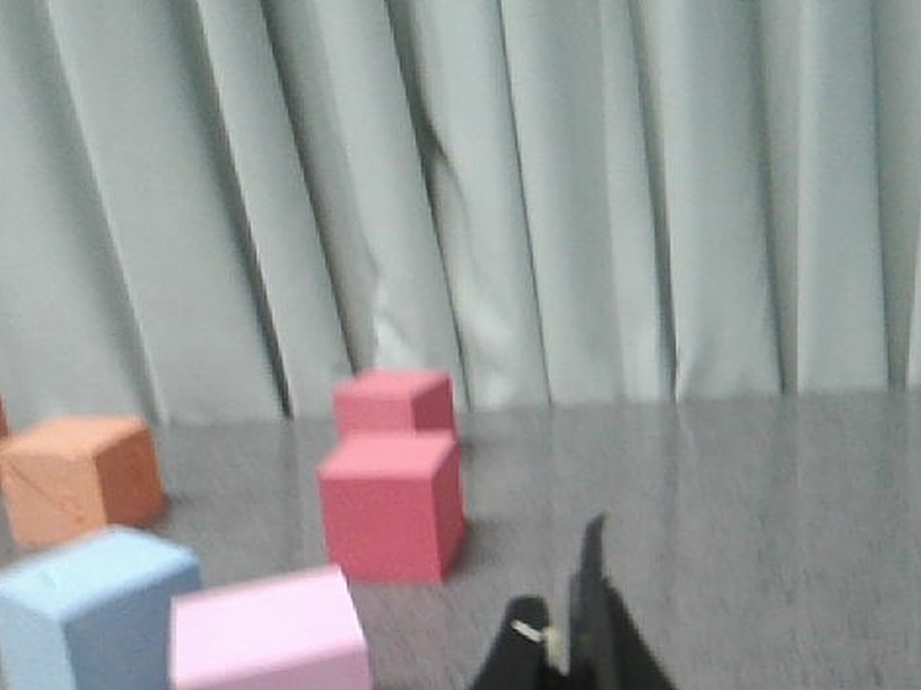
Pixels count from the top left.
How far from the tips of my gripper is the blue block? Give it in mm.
Close to 313 millimetres.

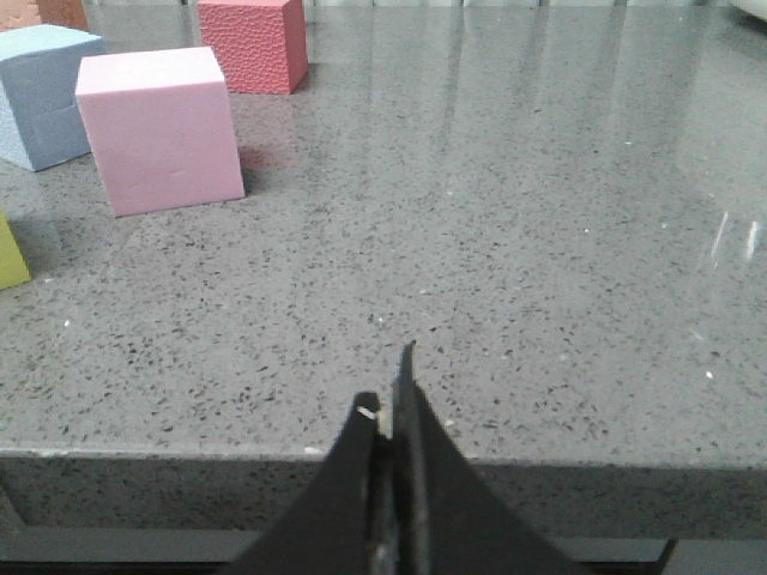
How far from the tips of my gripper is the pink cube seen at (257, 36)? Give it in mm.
Close to 363 millimetres.

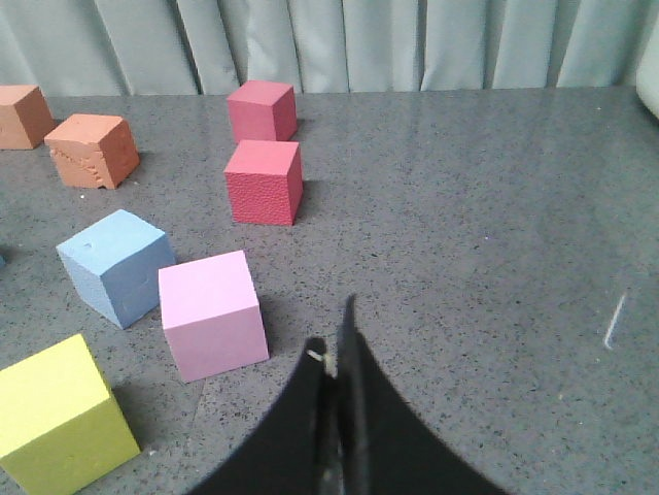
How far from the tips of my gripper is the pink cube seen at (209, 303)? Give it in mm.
Close to 238 millimetres.

